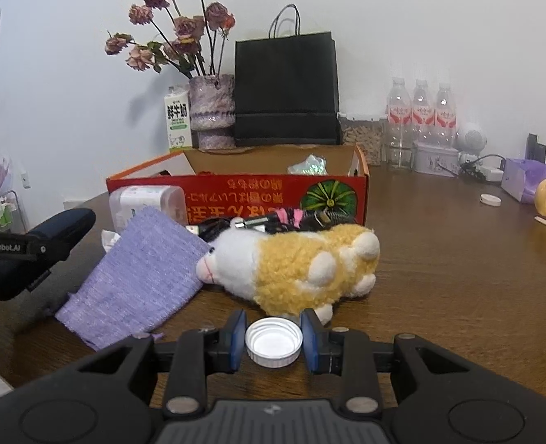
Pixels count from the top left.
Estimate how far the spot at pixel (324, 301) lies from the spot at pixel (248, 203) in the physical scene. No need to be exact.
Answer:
roughly 18 cm
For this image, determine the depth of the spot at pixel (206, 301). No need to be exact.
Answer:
roughly 24 cm
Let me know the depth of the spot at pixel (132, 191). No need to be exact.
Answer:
roughly 32 cm
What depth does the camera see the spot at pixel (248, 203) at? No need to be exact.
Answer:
roughly 34 cm
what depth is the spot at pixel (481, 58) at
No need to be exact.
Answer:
roughly 59 cm
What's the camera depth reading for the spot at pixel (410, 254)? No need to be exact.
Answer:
roughly 29 cm
